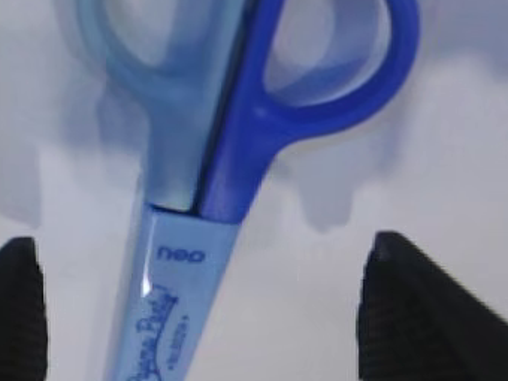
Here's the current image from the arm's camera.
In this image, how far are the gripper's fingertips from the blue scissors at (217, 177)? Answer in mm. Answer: My estimate: 14 millimeters.
